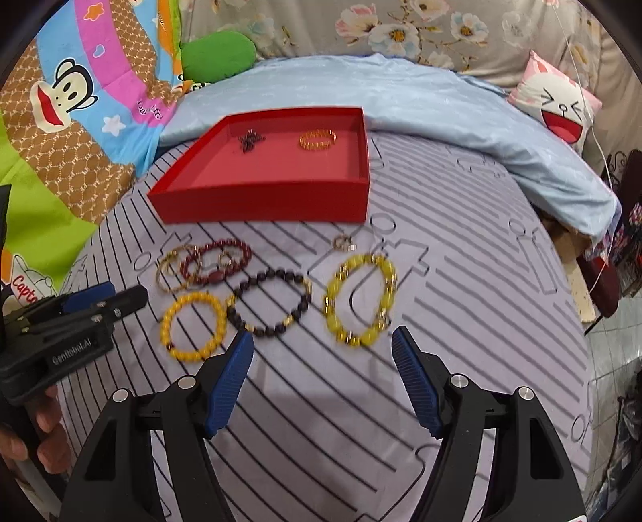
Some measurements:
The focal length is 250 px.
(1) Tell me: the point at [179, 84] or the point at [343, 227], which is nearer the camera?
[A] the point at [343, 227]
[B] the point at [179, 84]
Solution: [A] the point at [343, 227]
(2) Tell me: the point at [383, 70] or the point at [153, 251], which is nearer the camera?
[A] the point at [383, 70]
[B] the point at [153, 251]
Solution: [B] the point at [153, 251]
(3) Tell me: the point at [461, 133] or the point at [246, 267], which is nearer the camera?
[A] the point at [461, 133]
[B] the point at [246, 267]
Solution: [B] the point at [246, 267]
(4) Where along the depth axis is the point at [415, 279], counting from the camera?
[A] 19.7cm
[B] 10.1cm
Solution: [A] 19.7cm
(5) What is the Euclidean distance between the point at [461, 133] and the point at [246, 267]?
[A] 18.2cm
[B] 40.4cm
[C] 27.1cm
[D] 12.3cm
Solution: [B] 40.4cm
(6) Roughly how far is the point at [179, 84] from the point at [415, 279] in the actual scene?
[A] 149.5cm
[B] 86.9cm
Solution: [B] 86.9cm
